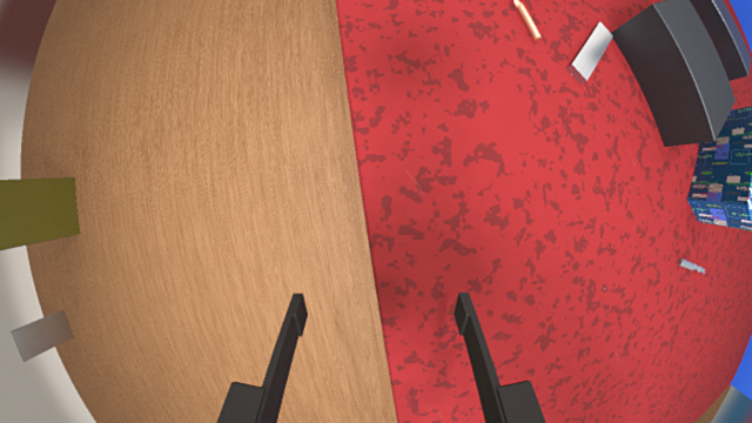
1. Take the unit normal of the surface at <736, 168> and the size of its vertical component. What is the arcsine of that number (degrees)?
0 deg
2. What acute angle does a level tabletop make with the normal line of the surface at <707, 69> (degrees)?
90 deg
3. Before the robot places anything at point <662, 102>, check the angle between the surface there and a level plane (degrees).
90 deg
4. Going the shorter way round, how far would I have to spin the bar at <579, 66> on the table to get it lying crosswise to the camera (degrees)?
49 deg
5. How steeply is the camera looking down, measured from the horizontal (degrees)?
83 deg
